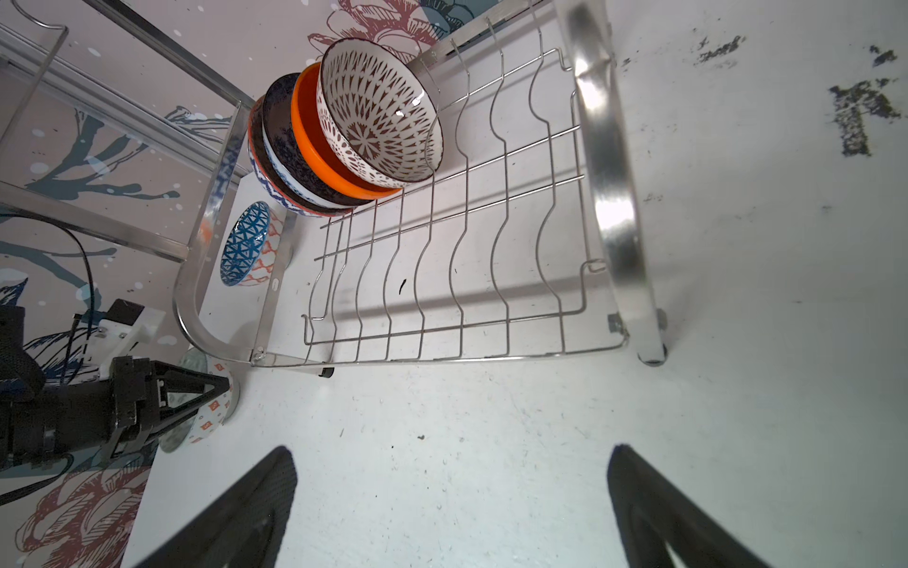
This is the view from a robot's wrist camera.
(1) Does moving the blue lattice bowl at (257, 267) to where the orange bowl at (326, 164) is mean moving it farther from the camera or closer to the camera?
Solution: Closer
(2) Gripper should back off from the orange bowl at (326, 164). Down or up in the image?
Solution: Down
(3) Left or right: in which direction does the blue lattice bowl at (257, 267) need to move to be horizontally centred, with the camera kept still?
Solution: Right
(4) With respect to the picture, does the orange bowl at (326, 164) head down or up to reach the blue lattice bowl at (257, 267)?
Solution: Down
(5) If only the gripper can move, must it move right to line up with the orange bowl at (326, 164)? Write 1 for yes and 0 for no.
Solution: 0
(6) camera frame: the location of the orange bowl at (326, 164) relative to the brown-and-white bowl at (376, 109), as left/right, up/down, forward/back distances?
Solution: Left 2.6cm, down 6.6cm, back 5.3cm
